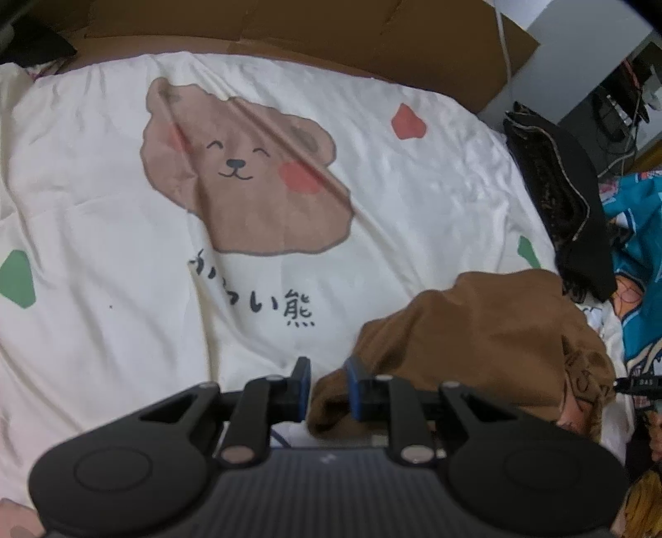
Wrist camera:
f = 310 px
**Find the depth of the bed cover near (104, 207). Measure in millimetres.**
176

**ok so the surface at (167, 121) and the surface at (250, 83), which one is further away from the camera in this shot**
surface at (250, 83)

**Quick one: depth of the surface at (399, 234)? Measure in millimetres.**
268

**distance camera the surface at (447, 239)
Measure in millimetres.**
293

